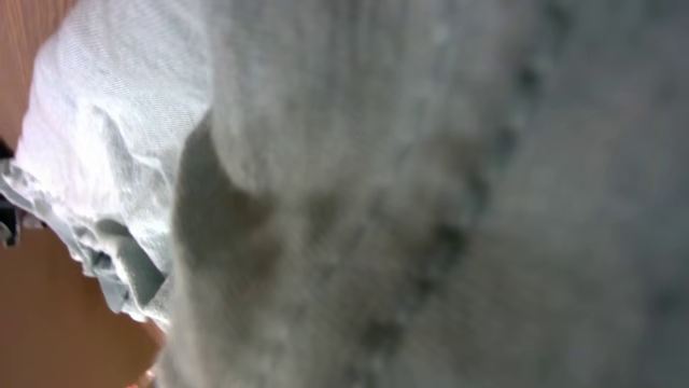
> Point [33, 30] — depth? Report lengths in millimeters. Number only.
135
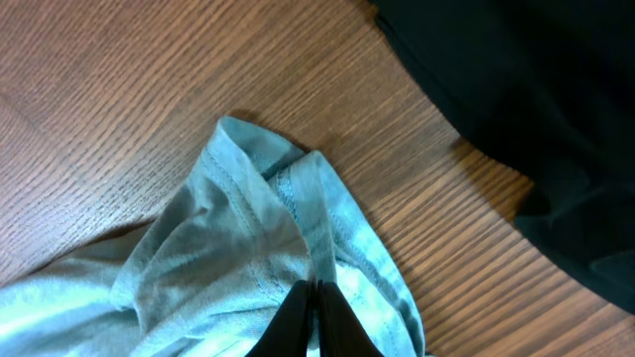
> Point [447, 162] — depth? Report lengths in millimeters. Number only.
168
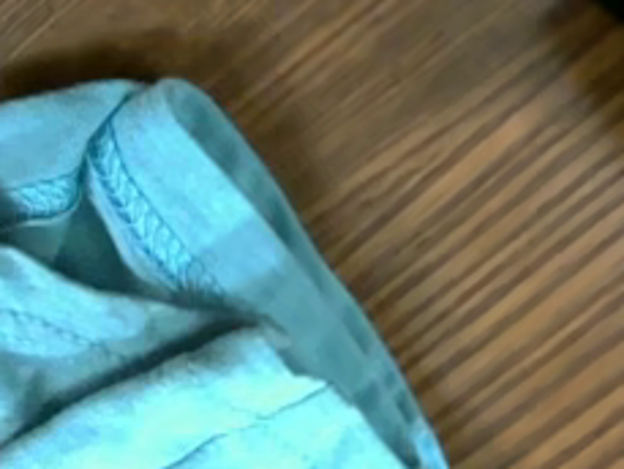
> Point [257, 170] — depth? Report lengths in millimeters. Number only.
159
